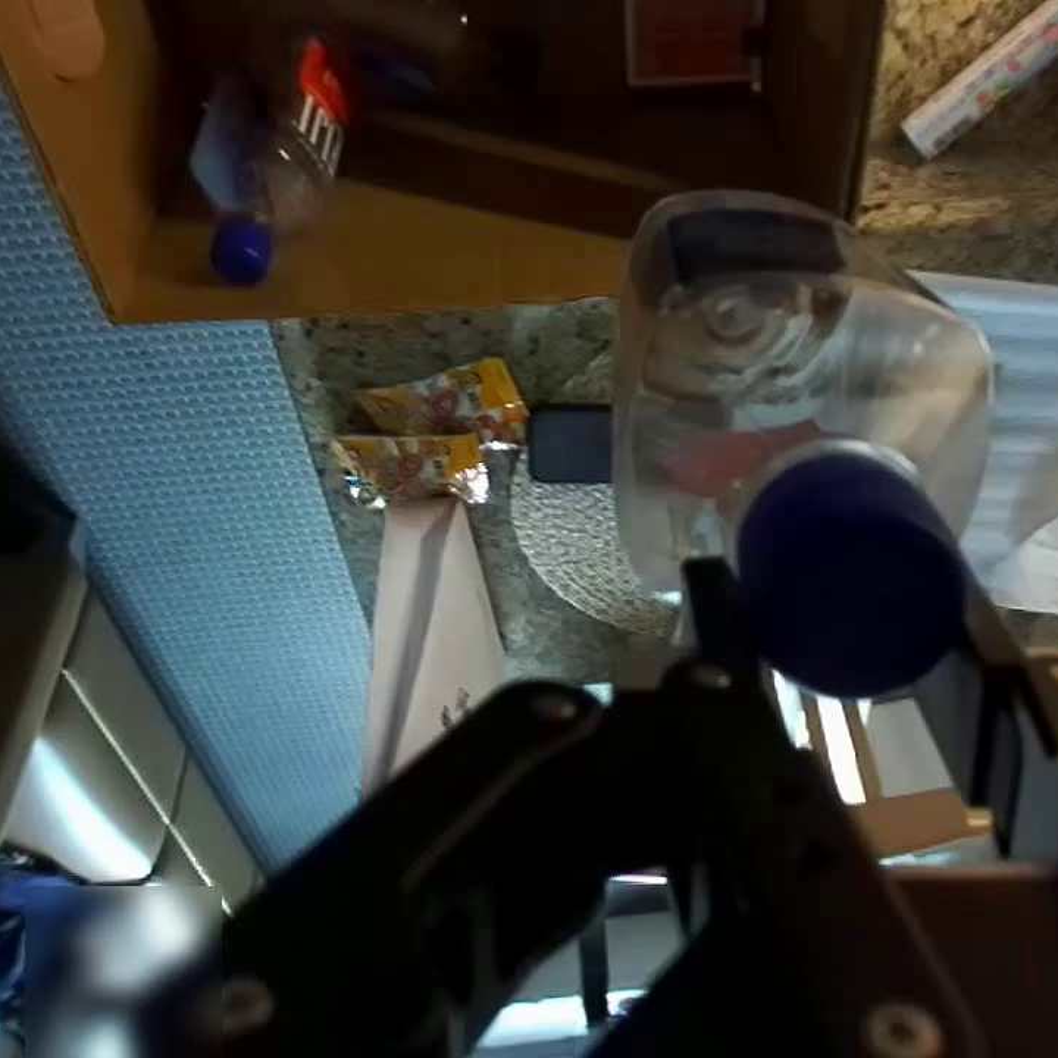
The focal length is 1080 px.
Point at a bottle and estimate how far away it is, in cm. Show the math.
Location: (798, 372)
Opposite edges: (615, 417), (981, 472)
Size in pixels = √((981 - 615)² + (472 - 417)²) = 370 px
Physical size ≈ 6.8 cm
Distance = focal length × physical size / size in pixels = 1080 × 6.8 / 370 = 19.8 cm
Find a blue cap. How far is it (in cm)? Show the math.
Location: (850, 575)
Opposite edges: (811, 459), (888, 690)
Size in pixels = √((888 - 811)² + (690 - 459)²) = 243 px
Physical size ≈ 3.7 cm
Distance = focal length × physical size / size in pixels = 1080 × 3.7 / 243 = 16.4 cm
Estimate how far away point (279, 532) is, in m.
2.218
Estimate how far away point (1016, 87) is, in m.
0.749
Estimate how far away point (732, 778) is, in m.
0.101
